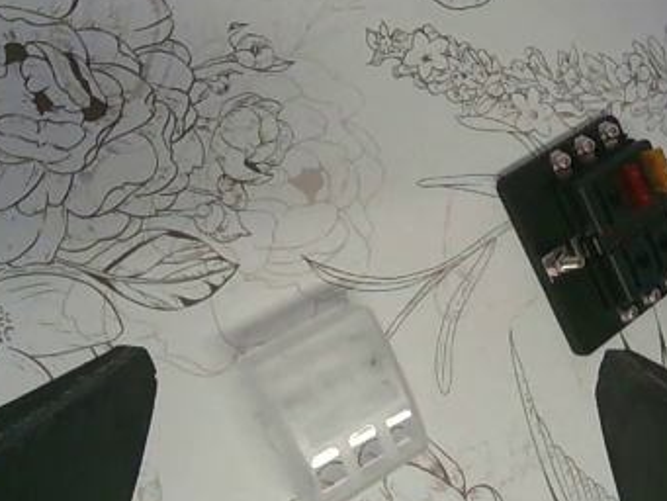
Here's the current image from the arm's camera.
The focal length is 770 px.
**Looking at this photo, what's the depth of pixel [343, 4]? Give it in cm. Answer in JSON.**
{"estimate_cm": 29.1}

**Find out if pixel [231, 421] is farther than 10 centimetres from the camera
Answer in JSON.**
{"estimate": true}

**i need the depth for pixel [186, 441]
Give it in cm. Answer in JSON.**
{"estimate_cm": 26.1}

**What distance is pixel [405, 351] from the camera at? Give it in cm. Answer in JSON.**
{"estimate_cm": 29.2}

**Tell me which of pixel [122, 57] and pixel [550, 192] sits nearer to the lens. Answer in JSON.**
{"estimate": "pixel [122, 57]"}

**Quick check: how far is pixel [405, 351] from pixel [186, 441]? Give it in cm. Answer in JSON.**
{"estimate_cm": 8.7}

